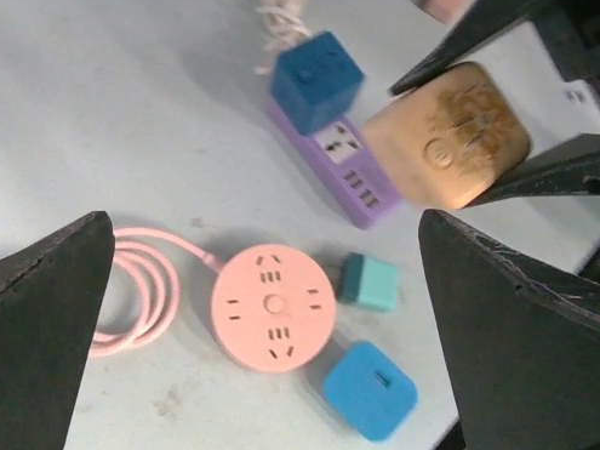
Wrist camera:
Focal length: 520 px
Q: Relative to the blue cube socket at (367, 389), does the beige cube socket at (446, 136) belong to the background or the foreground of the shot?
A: The foreground.
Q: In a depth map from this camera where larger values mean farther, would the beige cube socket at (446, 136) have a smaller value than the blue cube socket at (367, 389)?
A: Yes.
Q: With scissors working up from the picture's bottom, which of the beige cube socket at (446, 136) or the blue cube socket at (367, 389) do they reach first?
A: The blue cube socket.
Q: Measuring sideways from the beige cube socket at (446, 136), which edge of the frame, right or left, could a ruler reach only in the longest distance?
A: Left.
